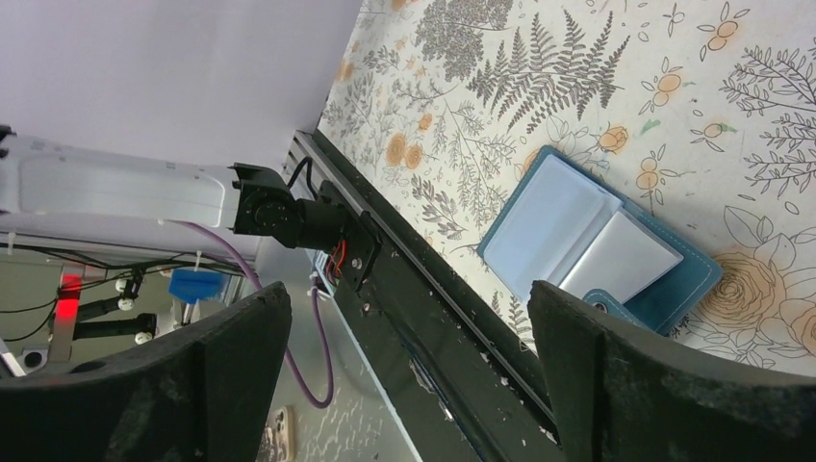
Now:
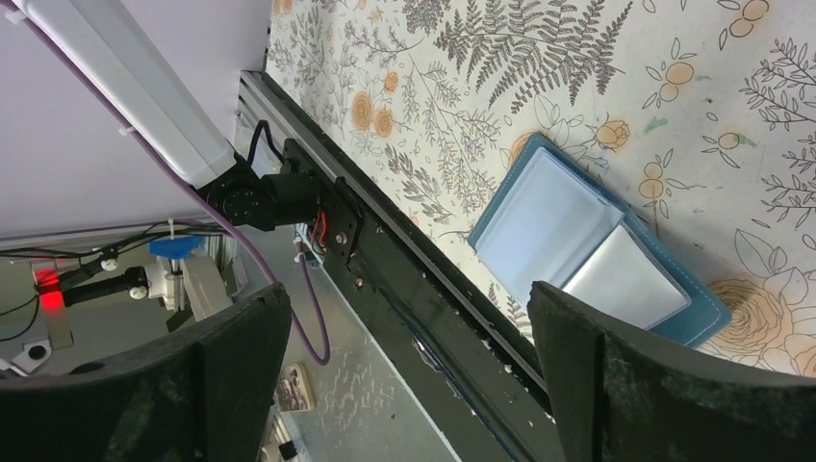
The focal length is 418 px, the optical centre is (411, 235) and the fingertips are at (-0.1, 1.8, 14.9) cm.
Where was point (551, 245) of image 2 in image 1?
[554, 240]
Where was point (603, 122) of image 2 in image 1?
[605, 130]
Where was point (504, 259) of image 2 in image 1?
[509, 261]
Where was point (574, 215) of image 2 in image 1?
[576, 208]
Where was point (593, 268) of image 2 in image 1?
[592, 253]
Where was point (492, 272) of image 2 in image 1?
[496, 276]
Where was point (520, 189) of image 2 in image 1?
[528, 192]
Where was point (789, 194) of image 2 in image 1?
[769, 168]
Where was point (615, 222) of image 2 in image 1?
[614, 209]
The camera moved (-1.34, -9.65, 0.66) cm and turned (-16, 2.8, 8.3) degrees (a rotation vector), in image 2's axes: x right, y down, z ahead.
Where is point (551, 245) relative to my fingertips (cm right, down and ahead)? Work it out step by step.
Match in image 1: (554, 240)
Lens distortion: small
Without the rotation = (554, 240) rotated by (16, -2.8, -8.3) degrees = (528, 102)
Disparity in y = 102 - 245 = -143 px
Pixels from centre = 102 - 235 = -133 px
Depth = (focal length · move down - pixels from centre · move ahead) / disparity = (418 · (-9.65) - (-133) · 0.66) / (-143) = (-4033.7 - (-87.78)) / (-143) = -3945.92 / (-143) = 27.6 cm
Right of the camera = (x - centre x) · depth / focal length = (551 - 411) · 27.6 / 418 = 9.2 cm
Down from the camera = (y - centre y) · depth / focal length = (245 - 235) · 27.6 / 418 = 0.7 cm
From the fingertips = (right, down, depth) - fingertips = (9.2, 0.7, 27.6) - (-0.1, 1.8, 14.9) = (9.3, -1.1, 12.7) cm
If I closed now, would that point be between the fingertips? no
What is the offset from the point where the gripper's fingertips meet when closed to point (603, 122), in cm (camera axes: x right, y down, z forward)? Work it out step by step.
Match in image 1: (605, 130)
Lens distortion: small
Without the rotation = (605, 130) rotated by (16, -2.8, -8.3) degrees = (576, -33)
Disparity in y = -33 - 122 = -155 px
Pixels from centre = -33 - 235 = -268 px
Depth = (focal length · move down - pixels from centre · move ahead) / disparity = (418 · (-9.65) - (-268) · 0.66) / (-155) = (-4033.7 - (-176.88)) / (-155) = -3856.82 / (-155) = 24.9 cm
Right of the camera = (x - centre x) · depth / focal length = (603 - 411) · 24.9 / 418 = 11.4 cm
Down from the camera = (y - centre y) · depth / focal length = (122 - 235) · 24.9 / 418 = -6.7 cm
From the fingertips = (right, down, depth) - fingertips = (11.4, -6.7, 24.9) - (-0.1, 1.8, 14.9) = (11.5, -8.5, 10.0) cm
If I closed now, would that point be between the fingertips? no
